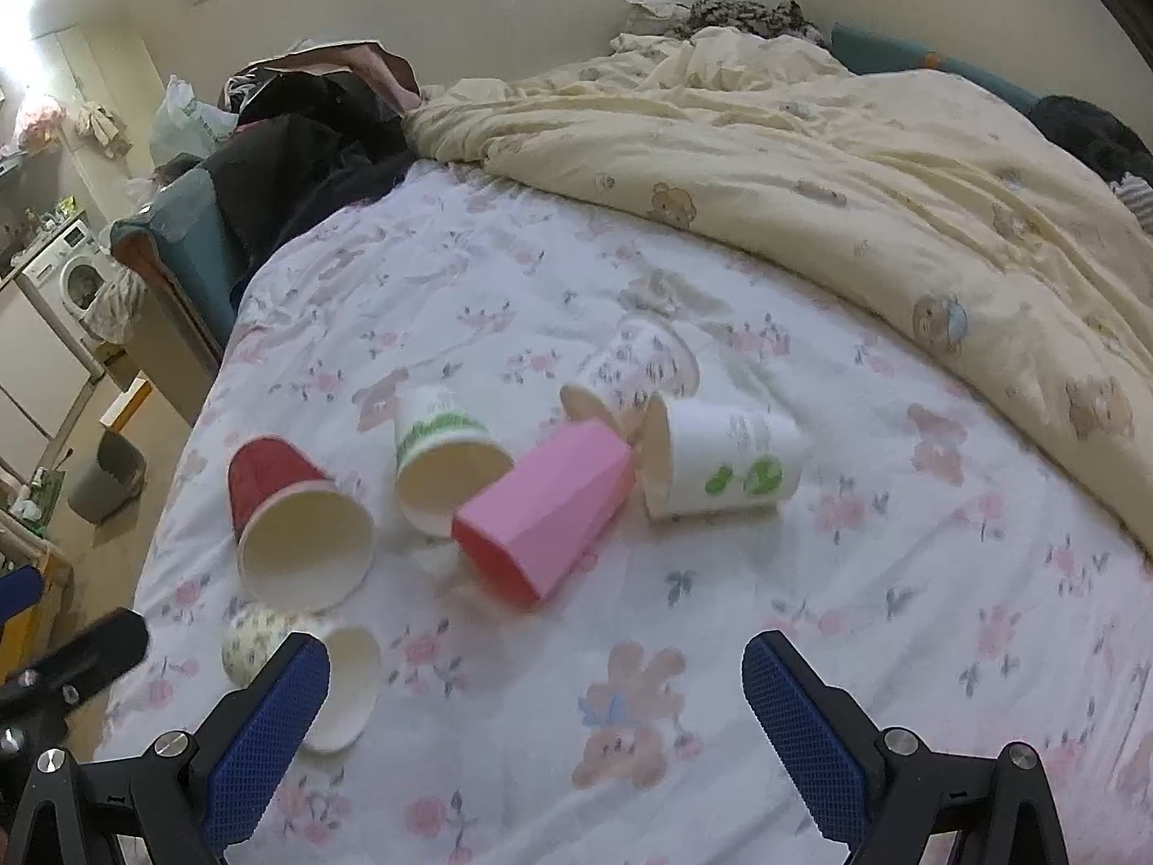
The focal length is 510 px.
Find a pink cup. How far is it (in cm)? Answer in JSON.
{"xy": [525, 530], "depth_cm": 23.7}
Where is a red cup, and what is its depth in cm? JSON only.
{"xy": [302, 534], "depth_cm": 27.0}
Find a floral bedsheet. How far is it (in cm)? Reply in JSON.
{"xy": [562, 796], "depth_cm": 20.7}
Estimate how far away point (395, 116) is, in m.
0.902
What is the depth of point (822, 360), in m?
0.319
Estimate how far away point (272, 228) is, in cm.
64.8
